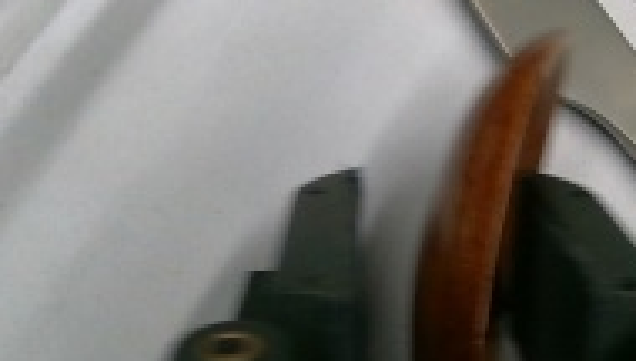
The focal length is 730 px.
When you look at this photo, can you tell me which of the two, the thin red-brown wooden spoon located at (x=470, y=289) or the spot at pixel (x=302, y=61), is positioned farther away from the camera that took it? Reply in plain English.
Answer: Of the pair the thin red-brown wooden spoon located at (x=470, y=289) and the spot at pixel (x=302, y=61), the one farther out is the spot at pixel (x=302, y=61).
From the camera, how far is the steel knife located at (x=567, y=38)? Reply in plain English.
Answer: In camera coordinates, the steel knife located at (x=567, y=38) has a depth of 12.5 cm.
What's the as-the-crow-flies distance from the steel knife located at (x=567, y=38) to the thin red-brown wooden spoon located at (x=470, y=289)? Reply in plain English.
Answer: A straight line from the steel knife located at (x=567, y=38) to the thin red-brown wooden spoon located at (x=470, y=289) would be 6.2 cm long.
